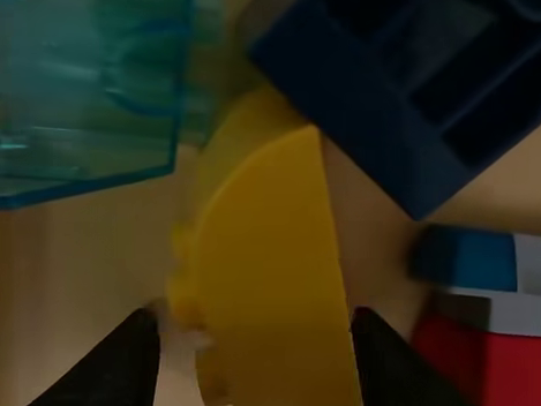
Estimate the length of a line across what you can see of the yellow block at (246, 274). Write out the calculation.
Actual size: about 2.7 cm
Edges: (171, 286), (337, 260)
Size in the image = sqrt((337 - 171)^2 + (286 - 260)^2) = 168 px
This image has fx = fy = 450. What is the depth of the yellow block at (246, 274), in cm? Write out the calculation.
Depth = focal length * actual size / size in the image = 450 * 2.7 / 168 = 7.2 cm
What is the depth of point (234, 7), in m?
0.080
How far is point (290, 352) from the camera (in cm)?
7.1
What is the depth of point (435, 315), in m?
0.108
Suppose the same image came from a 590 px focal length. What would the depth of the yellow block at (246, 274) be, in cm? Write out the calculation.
Depth = focal length * actual size / size in the image = 590 * 2.7 / 168 = 9.5 cm
